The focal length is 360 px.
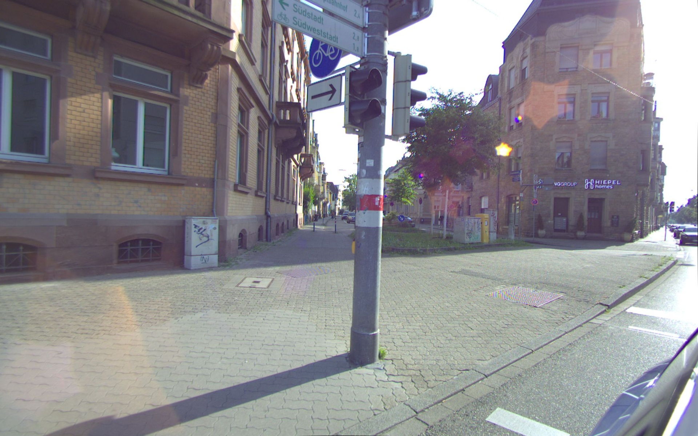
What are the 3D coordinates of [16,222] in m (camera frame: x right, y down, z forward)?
(-5.20, 0.13, 5.72)

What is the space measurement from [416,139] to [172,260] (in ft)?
43.7

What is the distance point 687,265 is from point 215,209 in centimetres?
1554

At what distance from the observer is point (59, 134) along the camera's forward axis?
6154mm

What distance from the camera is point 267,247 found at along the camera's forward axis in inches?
461

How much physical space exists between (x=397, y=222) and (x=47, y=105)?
96.3 feet

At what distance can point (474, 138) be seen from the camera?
53.9 ft

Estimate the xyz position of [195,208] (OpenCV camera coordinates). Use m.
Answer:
(-3.28, -0.12, 7.94)

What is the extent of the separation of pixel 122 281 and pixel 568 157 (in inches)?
1322

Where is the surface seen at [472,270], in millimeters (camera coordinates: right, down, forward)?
(3084, 1304, 8689)

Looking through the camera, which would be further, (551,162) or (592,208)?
(592,208)

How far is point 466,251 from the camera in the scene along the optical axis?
40.3ft

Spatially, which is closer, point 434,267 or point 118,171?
point 118,171

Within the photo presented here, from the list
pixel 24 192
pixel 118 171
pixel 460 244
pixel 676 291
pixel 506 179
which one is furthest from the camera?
pixel 506 179

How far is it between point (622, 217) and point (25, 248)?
32.3 m

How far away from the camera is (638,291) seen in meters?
7.30

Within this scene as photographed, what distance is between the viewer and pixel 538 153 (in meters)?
27.6

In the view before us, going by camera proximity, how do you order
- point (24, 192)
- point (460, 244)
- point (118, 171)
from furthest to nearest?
point (460, 244), point (118, 171), point (24, 192)

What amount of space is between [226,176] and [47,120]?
3.34 meters

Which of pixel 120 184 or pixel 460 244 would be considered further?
pixel 460 244

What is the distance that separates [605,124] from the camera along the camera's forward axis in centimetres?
2633

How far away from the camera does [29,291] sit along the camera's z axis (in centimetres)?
527

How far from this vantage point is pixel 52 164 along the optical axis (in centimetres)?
602
